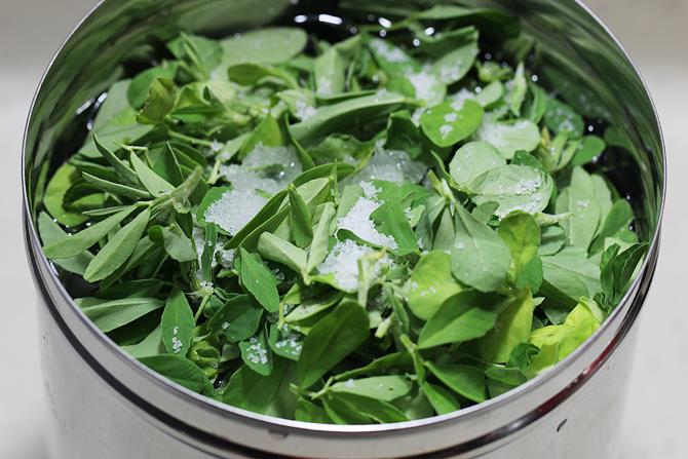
camera-to-spot at [463, 129] distance: 388 mm
camera-to-green leaf seen at [347, 115] distance: 397 mm
camera-to-fenugreek leaf seen at [178, 323] distance: 350 mm
camera-to-spot at [342, 275] distance: 341 mm
